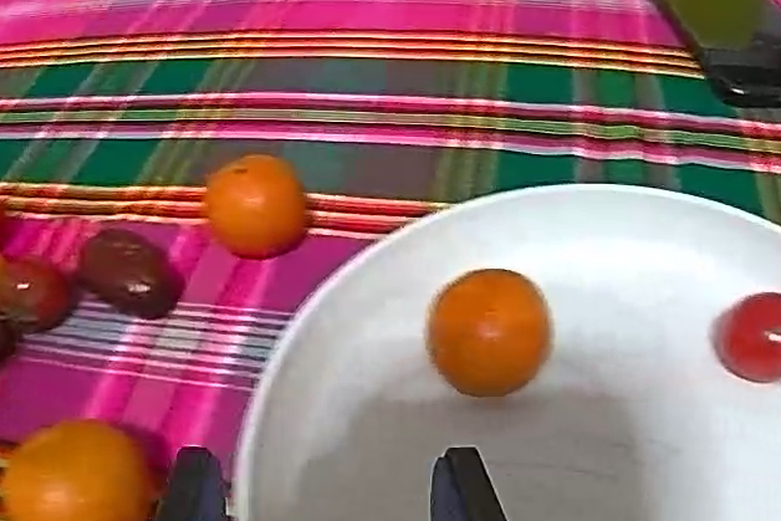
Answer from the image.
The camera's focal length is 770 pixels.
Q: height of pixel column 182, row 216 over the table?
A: 0 inches
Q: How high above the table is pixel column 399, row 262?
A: 1 inch
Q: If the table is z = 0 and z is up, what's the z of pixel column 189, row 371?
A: 0 inches
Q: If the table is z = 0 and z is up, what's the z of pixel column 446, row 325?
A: 1 inch
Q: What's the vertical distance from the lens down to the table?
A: 7 inches
